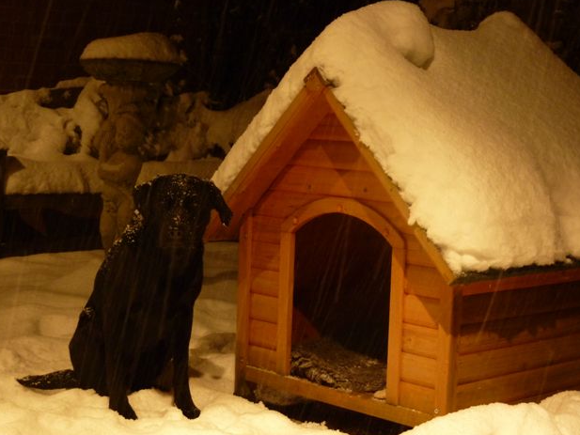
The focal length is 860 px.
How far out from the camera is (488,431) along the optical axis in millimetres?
3357

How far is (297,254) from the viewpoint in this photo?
484 cm

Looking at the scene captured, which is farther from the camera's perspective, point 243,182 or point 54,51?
point 54,51

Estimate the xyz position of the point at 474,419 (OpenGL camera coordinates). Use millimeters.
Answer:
(729, -800, -3384)

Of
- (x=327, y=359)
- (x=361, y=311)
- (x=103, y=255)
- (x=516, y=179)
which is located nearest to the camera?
(x=516, y=179)

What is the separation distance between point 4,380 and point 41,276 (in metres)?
2.98

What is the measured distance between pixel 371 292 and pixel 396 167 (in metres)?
2.10

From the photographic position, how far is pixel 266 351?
437 cm

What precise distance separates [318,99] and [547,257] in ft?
3.99

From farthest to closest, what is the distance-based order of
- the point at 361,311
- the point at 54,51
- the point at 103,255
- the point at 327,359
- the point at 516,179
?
1. the point at 54,51
2. the point at 103,255
3. the point at 361,311
4. the point at 327,359
5. the point at 516,179

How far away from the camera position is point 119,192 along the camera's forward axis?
7053 millimetres

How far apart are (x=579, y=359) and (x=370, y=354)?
114 cm

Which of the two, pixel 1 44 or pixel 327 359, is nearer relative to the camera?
pixel 327 359

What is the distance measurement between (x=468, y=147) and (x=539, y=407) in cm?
112

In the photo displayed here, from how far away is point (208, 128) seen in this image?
10.2m

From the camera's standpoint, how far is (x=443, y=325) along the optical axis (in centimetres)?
357

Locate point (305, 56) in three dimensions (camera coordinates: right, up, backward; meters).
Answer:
(0.07, 0.73, -3.86)

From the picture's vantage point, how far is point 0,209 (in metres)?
7.90

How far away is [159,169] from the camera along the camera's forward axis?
9268 mm

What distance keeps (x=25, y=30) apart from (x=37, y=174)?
237 centimetres

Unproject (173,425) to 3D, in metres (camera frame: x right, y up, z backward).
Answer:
(-0.51, -0.90, -3.71)

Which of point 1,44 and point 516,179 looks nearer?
point 516,179

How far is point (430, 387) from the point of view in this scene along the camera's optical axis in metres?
3.65
